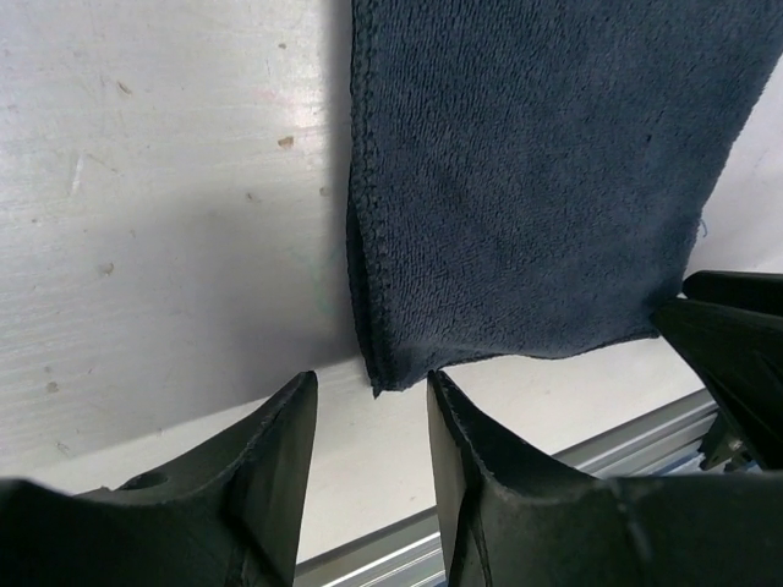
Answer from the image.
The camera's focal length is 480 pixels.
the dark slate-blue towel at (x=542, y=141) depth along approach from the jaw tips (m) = 0.045
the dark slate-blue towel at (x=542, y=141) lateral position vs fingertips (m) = 0.050 to the right
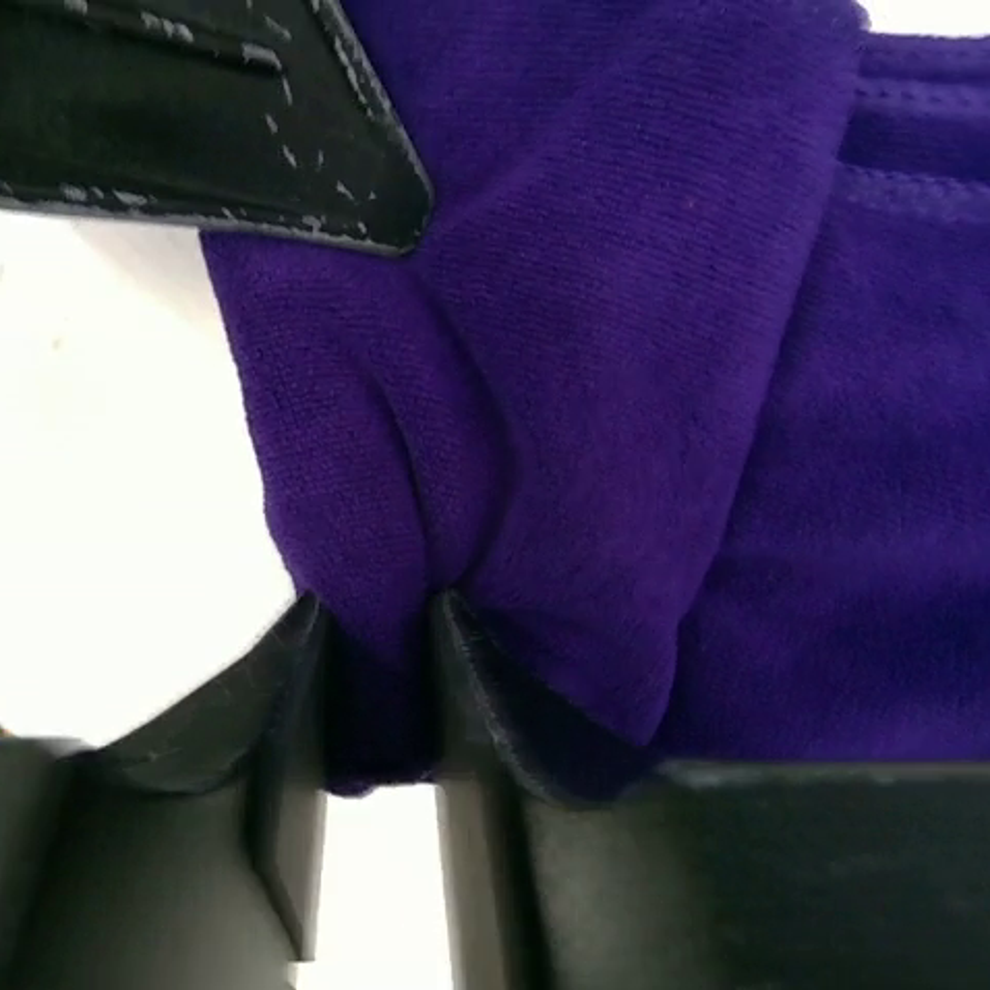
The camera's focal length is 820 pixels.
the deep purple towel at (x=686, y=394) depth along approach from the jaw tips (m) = 0.018
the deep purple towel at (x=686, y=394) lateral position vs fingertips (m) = 0.050 to the right
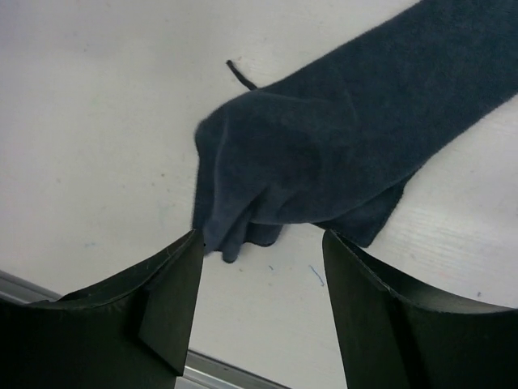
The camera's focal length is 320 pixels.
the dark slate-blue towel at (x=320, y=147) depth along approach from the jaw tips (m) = 0.122
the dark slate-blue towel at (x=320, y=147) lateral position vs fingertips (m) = 0.047 to the right
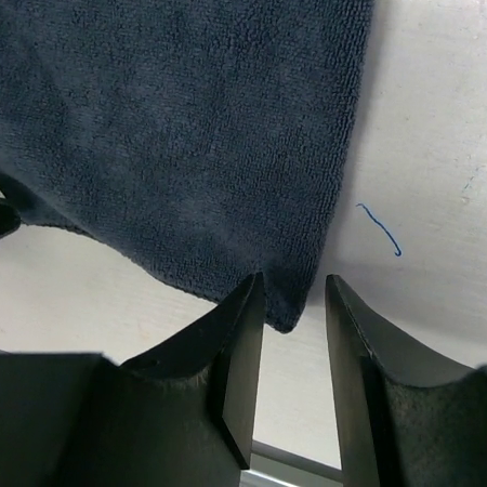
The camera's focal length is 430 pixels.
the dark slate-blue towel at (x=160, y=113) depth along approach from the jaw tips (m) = 0.048
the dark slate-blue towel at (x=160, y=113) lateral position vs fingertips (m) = 0.047 to the left
